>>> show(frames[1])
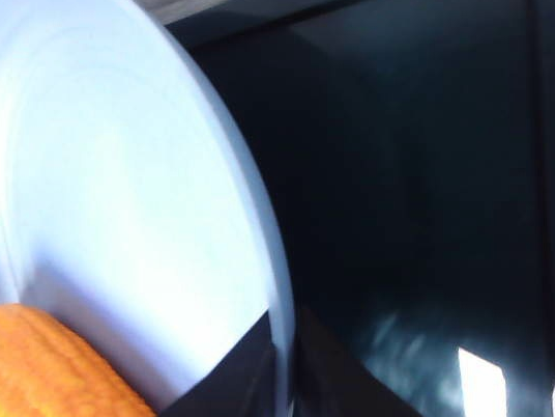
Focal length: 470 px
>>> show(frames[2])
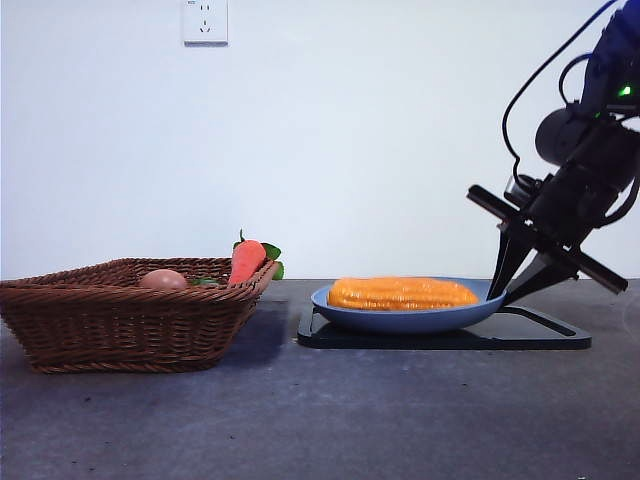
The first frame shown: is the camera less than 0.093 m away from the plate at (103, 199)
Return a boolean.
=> false
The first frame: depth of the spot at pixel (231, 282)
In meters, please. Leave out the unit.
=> 0.136
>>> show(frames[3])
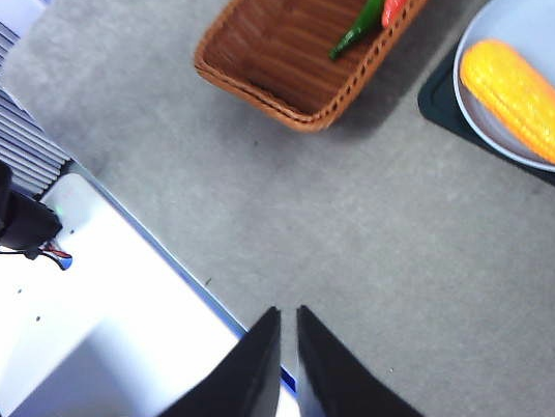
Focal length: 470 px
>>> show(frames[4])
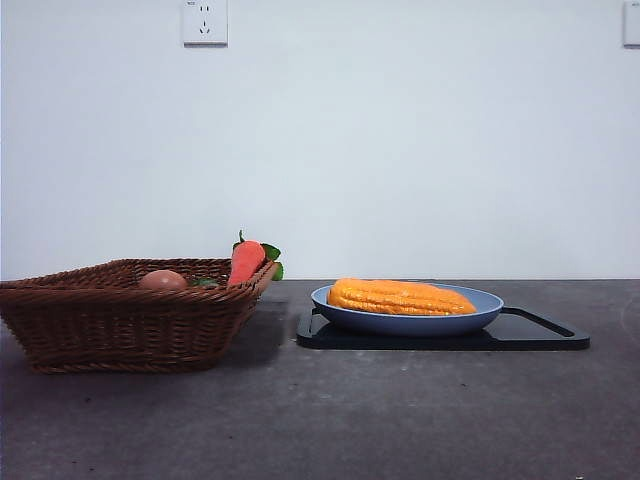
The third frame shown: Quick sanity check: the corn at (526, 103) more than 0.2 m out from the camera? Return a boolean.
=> true
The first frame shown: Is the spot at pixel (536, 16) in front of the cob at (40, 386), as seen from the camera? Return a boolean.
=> true
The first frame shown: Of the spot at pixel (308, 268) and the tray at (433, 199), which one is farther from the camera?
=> spot at pixel (308, 268)
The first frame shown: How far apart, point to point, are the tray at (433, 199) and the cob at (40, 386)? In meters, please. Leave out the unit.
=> 0.149
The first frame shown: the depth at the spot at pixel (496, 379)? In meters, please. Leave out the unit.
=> 0.118
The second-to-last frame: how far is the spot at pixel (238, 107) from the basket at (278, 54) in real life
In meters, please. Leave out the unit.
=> 0.075
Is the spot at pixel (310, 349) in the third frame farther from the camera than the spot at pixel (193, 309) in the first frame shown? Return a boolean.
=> false
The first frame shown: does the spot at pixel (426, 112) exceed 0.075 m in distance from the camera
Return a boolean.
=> true
